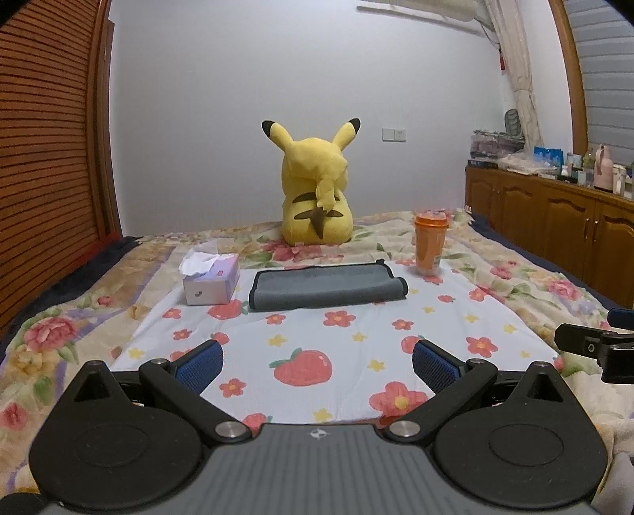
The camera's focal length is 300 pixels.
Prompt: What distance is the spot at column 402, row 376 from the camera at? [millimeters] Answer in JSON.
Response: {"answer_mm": 341}

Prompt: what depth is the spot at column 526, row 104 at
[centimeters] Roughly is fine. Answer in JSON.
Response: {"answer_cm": 133}

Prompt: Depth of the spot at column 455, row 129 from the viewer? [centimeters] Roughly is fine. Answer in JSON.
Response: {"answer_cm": 175}

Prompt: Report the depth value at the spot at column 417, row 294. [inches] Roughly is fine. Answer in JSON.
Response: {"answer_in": 22}

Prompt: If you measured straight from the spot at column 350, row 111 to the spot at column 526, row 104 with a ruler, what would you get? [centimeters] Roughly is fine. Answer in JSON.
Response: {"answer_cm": 121}

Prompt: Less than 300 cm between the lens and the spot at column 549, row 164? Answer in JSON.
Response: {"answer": true}

